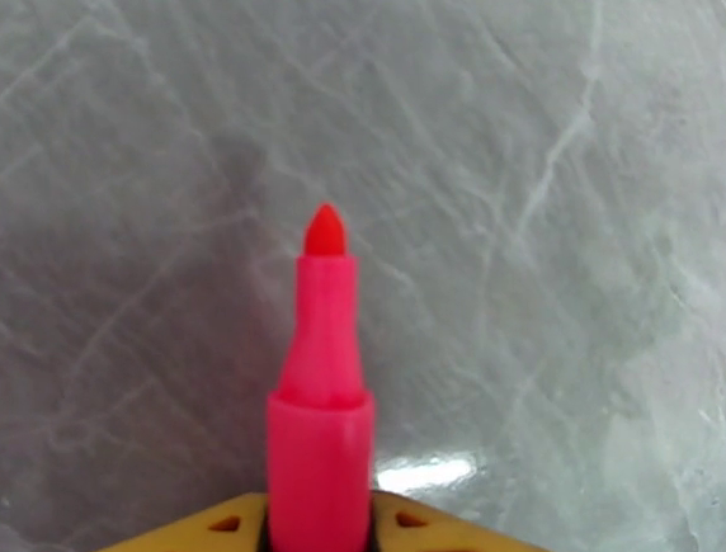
(1) What's nearer the camera in this picture, the pink-red pen at pixel column 323, row 420 or the spot at pixel column 675, row 395?
Solution: The pink-red pen at pixel column 323, row 420 is closest.
(2) Along the viewing direction, how far away is the spot at pixel column 560, row 154? (Unit: centimetres)
Solution: 11.2 cm from the camera.
(3) Which is closer: the spot at pixel column 719, row 194, the spot at pixel column 78, row 244?
Solution: That would be the spot at pixel column 78, row 244.
(4) Please compute the straight-line distance between the pink-red pen at pixel column 323, row 420 and the spot at pixel column 78, row 244. (Unit: centimetres)
Solution: Straight line: 5.0 cm.
(5) I'm wondering how far the spot at pixel column 62, row 353 is from the spot at pixel column 284, row 150. (Unit: centimetres)
Solution: Straight line: 5.3 cm.
(6) Quick one: how much further out is the spot at pixel column 569, row 256 than the spot at pixel column 284, row 150? (Unit: centimetres)
Solution: My estimate is 2.3 cm.
